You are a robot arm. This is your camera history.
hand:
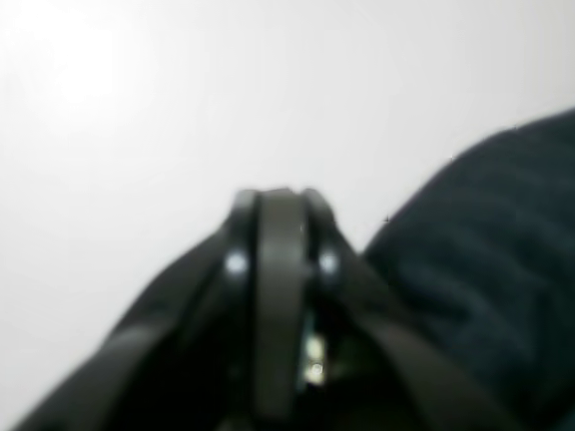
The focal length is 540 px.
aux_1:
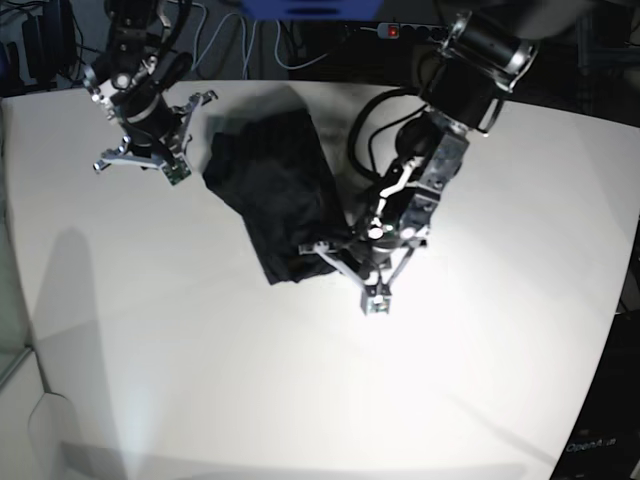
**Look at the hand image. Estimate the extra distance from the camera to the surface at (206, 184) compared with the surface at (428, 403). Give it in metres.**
0.047

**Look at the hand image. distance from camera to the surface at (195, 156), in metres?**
0.111

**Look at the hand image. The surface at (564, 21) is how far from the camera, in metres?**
0.131

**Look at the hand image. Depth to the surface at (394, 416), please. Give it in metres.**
0.069

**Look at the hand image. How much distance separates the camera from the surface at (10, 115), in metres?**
0.105

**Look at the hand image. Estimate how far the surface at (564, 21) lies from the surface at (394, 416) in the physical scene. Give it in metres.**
0.106

